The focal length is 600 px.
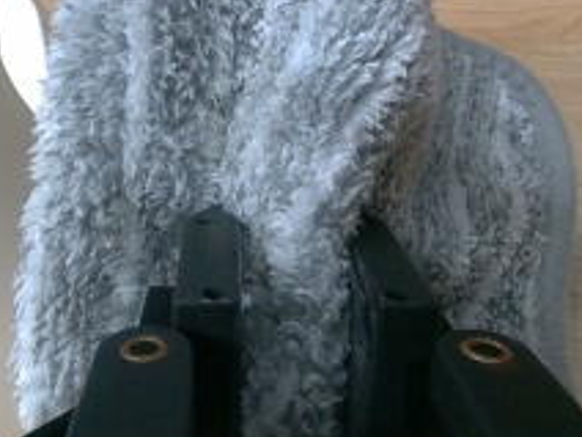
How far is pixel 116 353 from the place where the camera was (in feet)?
0.232

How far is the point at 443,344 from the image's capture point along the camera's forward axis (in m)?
0.076

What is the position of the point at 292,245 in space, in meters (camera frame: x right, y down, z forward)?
(0.000, 0.004, 0.094)

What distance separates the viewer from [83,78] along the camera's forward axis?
0.402 ft

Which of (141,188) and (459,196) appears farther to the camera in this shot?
(459,196)

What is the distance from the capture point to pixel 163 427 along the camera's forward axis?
5.9 cm

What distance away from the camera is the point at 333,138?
0.100 m

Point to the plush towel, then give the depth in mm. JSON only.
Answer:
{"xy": [259, 94], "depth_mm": 114}

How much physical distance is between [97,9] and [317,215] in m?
0.071

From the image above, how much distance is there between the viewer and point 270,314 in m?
0.092

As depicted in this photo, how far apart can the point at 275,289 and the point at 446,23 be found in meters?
0.202

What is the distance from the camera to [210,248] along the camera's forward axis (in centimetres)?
9.1

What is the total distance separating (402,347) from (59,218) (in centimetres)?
7.1

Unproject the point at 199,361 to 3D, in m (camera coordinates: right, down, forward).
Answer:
(-0.012, 0.019, 0.078)

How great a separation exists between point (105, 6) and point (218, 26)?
0.083 feet

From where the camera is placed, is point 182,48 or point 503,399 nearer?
point 503,399

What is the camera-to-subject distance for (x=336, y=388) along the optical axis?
0.091m
